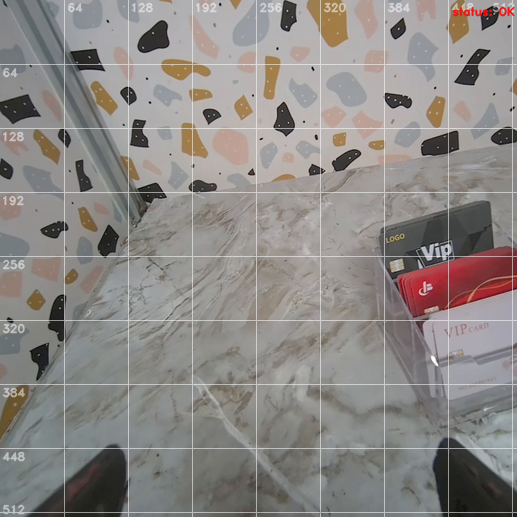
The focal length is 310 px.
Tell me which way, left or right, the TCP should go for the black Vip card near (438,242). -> right
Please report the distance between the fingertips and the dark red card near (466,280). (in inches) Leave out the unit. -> 7.9
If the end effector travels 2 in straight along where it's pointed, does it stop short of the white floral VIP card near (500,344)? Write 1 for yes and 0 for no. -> 1
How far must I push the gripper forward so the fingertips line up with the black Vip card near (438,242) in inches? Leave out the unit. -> 6.9
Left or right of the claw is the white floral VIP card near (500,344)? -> right
